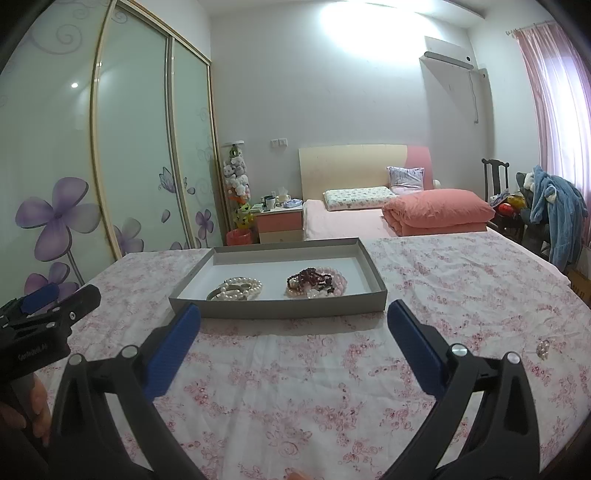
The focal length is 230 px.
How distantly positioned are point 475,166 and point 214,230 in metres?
3.249

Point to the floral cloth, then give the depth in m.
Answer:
(295,387), 0.196 m

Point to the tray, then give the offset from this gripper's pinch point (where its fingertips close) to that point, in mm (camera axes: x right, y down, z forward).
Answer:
(280, 311), offset (-20, 59, 167)

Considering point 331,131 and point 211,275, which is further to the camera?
point 331,131

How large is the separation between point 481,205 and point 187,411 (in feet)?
5.293

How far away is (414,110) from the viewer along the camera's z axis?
1.993 m

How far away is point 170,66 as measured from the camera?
117.6cm

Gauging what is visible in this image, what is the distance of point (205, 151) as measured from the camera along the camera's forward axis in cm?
200.4

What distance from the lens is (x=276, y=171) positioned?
2334 mm

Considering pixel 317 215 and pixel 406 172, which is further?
pixel 406 172

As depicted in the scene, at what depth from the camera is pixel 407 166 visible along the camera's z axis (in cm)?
215.0

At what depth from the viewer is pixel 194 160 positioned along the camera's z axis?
5.881 feet

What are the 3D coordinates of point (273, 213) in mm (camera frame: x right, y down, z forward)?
(-199, -257, 2134)

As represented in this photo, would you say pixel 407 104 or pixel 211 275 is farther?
pixel 407 104

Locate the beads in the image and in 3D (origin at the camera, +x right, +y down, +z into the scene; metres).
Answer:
[316, 283], at (0.035, 0.068, 0.360)

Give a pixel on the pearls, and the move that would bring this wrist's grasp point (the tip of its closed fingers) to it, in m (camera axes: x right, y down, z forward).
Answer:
[239,288], offset (-0.092, 0.043, 0.234)

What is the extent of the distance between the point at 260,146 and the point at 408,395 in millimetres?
2428

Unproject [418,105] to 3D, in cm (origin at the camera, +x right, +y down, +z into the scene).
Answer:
(141.6, -154.1, 196.5)

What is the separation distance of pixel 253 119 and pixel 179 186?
1.147 meters

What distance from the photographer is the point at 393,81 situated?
1894 millimetres

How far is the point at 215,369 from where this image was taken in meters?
0.221
